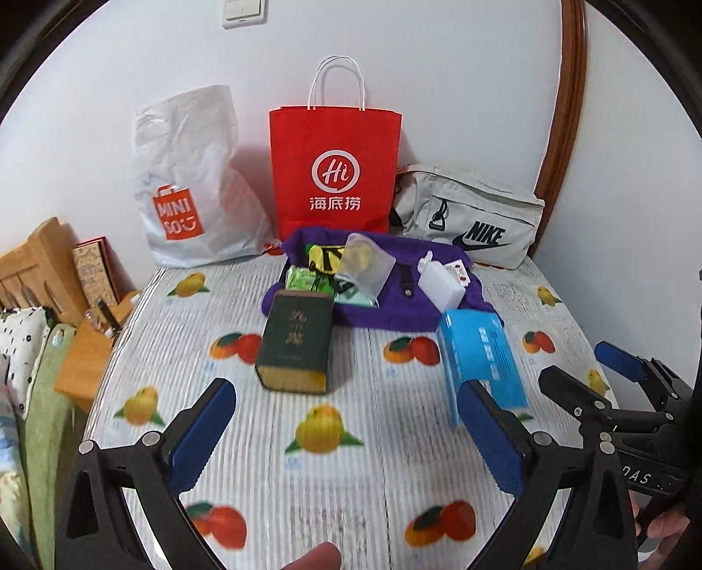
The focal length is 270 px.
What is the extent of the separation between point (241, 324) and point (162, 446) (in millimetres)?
341

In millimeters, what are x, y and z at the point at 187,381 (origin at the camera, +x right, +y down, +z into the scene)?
(-216, 104, 309)

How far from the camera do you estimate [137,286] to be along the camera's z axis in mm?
668

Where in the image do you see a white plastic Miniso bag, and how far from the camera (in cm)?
[188, 188], 33.7 cm

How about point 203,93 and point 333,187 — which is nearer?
point 203,93

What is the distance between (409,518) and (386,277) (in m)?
0.357

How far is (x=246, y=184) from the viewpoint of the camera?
431mm

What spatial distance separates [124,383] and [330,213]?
1.553 feet

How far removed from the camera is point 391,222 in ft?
1.986

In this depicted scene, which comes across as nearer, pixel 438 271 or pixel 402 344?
pixel 402 344

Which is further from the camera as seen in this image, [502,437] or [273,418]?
[273,418]

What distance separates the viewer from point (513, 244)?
506 mm

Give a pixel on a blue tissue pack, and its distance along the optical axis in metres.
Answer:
(483, 355), 0.300 metres

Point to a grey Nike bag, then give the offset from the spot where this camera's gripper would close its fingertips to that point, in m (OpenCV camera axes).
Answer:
(473, 219), offset (0.253, -0.204, 0.348)

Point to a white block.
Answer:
[440, 285]

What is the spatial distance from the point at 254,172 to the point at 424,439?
1.947 feet

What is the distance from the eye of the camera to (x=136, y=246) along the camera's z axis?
578mm

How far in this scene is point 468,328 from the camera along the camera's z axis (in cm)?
33.2

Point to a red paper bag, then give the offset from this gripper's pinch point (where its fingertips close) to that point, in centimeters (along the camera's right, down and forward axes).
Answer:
(336, 171), offset (-1.9, -27.4, 31.3)

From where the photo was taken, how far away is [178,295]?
0.417 metres

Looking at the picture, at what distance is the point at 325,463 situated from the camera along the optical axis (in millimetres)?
256

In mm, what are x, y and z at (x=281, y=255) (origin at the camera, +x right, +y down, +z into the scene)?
(-128, -95, 511)

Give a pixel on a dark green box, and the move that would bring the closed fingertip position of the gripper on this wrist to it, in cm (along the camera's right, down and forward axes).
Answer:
[296, 341], offset (-5.7, 0.7, 16.6)
